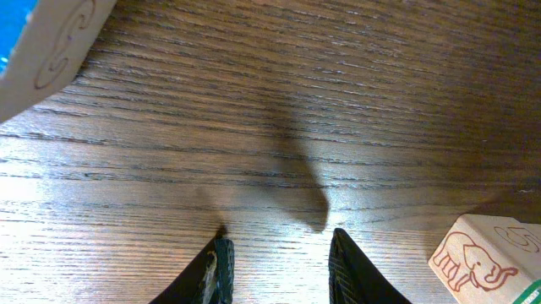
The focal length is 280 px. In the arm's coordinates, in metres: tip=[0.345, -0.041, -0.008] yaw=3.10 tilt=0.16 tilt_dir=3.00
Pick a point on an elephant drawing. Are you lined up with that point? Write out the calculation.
Elephant drawing: at (482, 262)
Where the gripper would land: (266, 239)
Offset right in the picture ~ 0.078 m
Offset up in the picture ~ -0.007 m
Picture right, in the arm's axes = (cos(yaw), sin(yaw)) = (cos(3.10), sin(3.10)) = (-0.999, 0.042)
Picture up, in the arm's axes = (-sin(yaw), cos(yaw)) = (-0.042, -0.999)
Move = offset right * picture right + offset up * picture up = 0.078 * (-0.999, 0.042) + (-0.007) * (-0.042, -0.999) = (-0.078, 0.010) m
Goal = tip + move = (0.345, -0.041) + (-0.078, 0.010) = (0.267, -0.031) m
Distance to move = sqrt((-0.078)**2 + 0.010**2) = 0.079 m
Lined up (within 0.02 m)? 0.079 >= 0.02, so no
